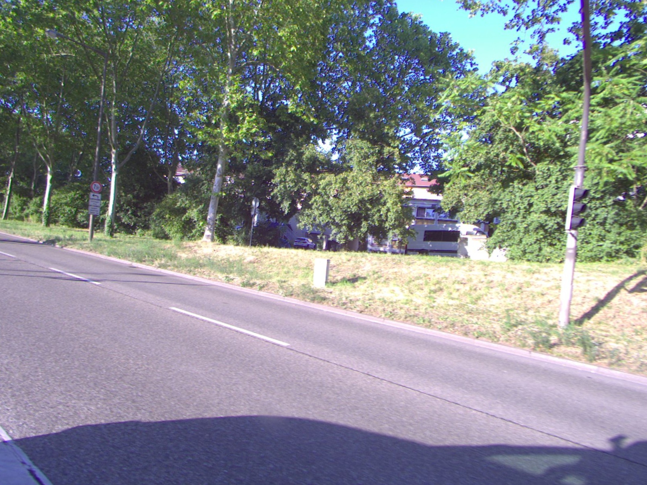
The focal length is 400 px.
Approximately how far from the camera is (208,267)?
46.8ft

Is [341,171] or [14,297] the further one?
[341,171]

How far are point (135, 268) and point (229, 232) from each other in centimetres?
1748

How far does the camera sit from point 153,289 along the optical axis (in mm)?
9937

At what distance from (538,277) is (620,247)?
17.1ft

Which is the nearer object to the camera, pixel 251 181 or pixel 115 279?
pixel 115 279

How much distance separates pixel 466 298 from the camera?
438 inches

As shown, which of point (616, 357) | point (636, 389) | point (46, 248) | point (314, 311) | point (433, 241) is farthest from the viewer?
point (433, 241)

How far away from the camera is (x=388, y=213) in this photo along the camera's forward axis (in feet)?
74.0

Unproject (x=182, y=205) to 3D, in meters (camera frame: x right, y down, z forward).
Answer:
(-10.95, -2.76, 30.51)

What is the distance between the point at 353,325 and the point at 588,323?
5.53 m

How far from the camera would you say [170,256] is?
16.0 m

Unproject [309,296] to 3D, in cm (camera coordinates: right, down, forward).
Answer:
(-38, 139, 1057)

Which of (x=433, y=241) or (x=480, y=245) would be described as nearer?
(x=480, y=245)

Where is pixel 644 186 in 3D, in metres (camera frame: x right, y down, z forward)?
(11.35, -1.90, 14.76)

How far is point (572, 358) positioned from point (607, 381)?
0.87 m

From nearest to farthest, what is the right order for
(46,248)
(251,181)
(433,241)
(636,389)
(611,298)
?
1. (636,389)
2. (611,298)
3. (46,248)
4. (251,181)
5. (433,241)

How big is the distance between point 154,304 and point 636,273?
43.0 feet

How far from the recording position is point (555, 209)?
53.6 ft

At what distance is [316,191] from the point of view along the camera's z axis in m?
21.2

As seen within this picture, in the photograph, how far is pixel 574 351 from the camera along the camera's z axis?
24.8 feet

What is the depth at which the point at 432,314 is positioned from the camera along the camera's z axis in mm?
9519

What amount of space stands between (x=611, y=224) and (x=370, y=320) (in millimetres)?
10891
